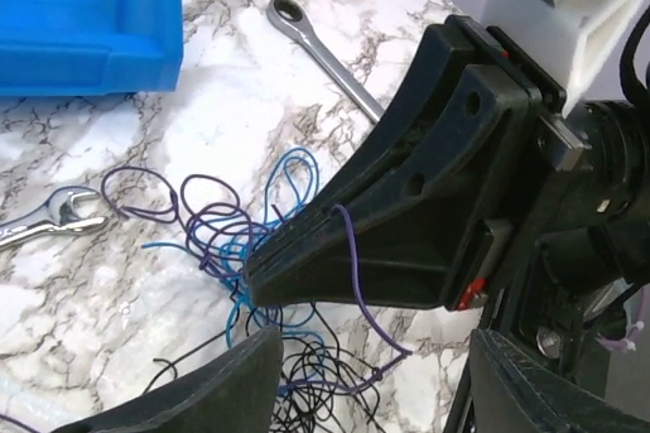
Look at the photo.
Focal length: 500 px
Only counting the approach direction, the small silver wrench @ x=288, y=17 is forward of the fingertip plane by 38 centimetres.
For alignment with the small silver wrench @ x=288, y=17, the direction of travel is left.
